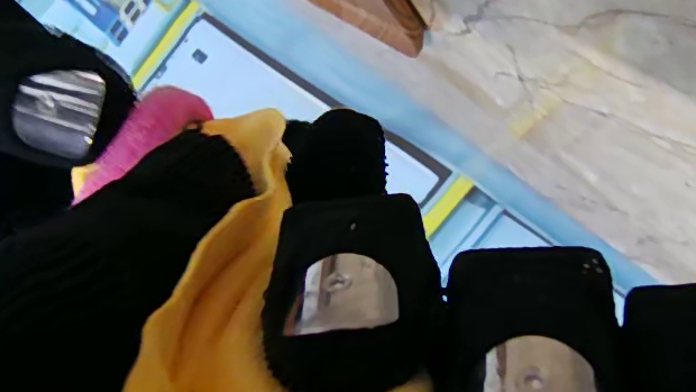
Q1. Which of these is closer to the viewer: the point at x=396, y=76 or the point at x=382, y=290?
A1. the point at x=382, y=290

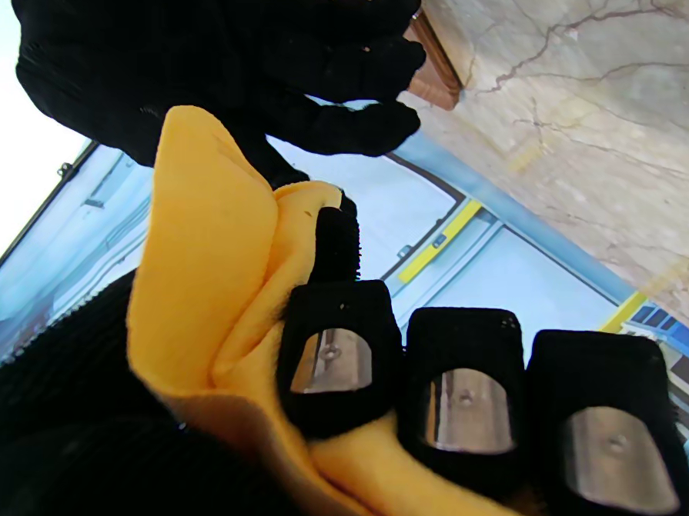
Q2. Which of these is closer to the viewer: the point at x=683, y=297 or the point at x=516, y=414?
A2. the point at x=516, y=414

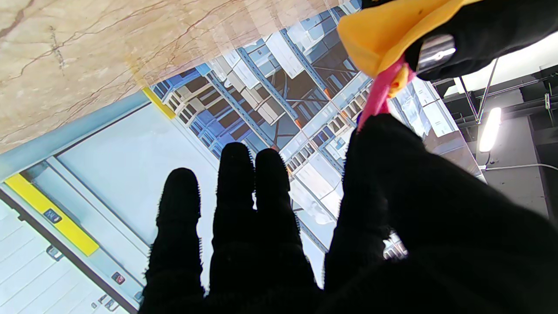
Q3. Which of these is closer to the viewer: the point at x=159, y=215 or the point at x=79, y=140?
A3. the point at x=159, y=215

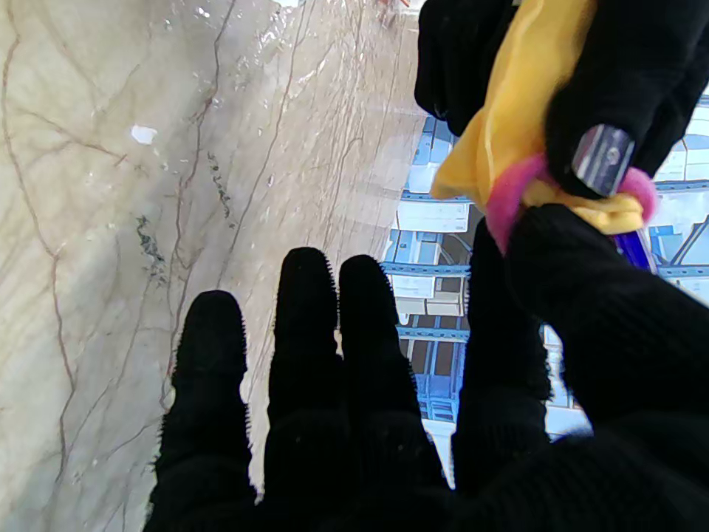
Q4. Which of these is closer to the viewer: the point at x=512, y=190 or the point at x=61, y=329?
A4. the point at x=512, y=190

